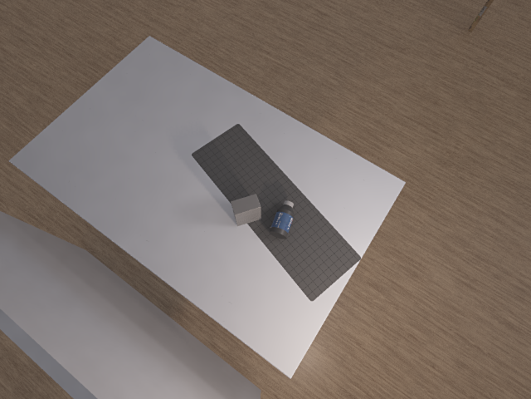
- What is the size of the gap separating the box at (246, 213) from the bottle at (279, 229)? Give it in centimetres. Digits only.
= 4.0
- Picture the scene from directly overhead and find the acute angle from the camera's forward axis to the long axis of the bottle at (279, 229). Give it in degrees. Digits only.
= 18
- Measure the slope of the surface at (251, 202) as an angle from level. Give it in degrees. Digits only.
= 0
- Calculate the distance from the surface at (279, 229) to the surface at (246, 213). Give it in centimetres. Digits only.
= 10.8
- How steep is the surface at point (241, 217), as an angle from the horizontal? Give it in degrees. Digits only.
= 89
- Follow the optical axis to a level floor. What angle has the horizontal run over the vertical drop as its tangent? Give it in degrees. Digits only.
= 22
